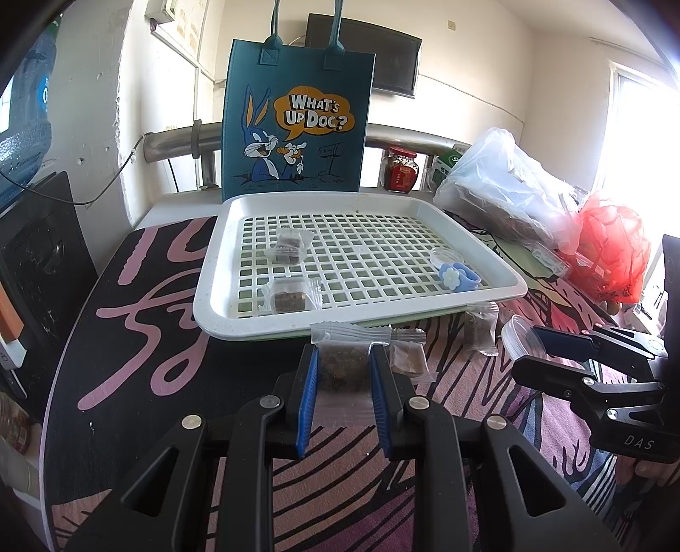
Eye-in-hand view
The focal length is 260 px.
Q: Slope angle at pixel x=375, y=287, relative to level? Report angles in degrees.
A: 3 deg
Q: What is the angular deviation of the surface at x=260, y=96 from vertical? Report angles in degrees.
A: 3 deg
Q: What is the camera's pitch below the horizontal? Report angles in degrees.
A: 35 deg
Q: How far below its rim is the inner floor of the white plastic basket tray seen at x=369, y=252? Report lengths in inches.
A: 1.1 inches
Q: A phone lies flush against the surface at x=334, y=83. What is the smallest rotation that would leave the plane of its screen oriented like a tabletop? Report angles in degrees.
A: 87 deg
